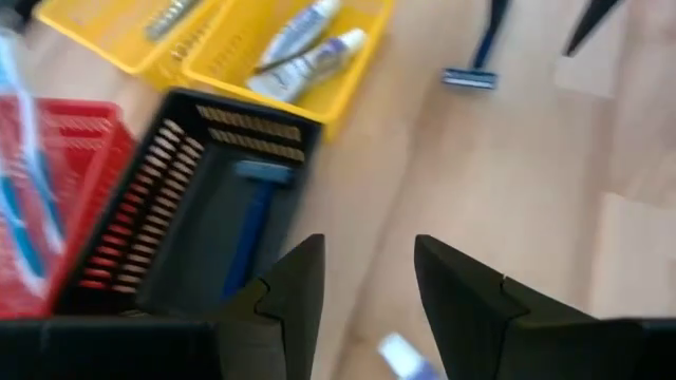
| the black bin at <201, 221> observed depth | 25 cm |
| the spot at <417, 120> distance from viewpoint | 27 cm |
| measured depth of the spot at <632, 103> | 26 cm |
